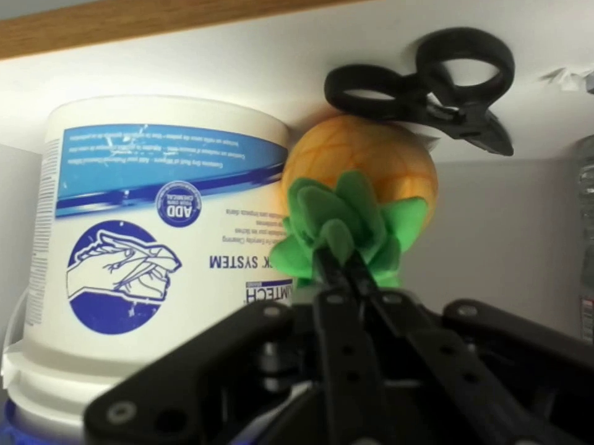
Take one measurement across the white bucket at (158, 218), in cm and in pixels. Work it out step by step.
Physical size ≈ 13.8 cm
Edges: (33, 251), (279, 299)
Apparent size = sqrt((279 - 33)^2 + (299 - 251)^2) = 251 px
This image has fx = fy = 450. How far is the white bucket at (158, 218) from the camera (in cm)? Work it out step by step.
Distance = focal length * physical size / apparent size = 450 * 13.8 / 251 = 24.7 cm
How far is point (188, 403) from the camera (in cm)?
9.0
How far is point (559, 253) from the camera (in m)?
0.36
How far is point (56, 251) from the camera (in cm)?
23.7
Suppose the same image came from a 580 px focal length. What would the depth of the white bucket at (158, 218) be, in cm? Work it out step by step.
Distance = focal length * physical size / apparent size = 580 * 13.8 / 251 = 31.9 cm
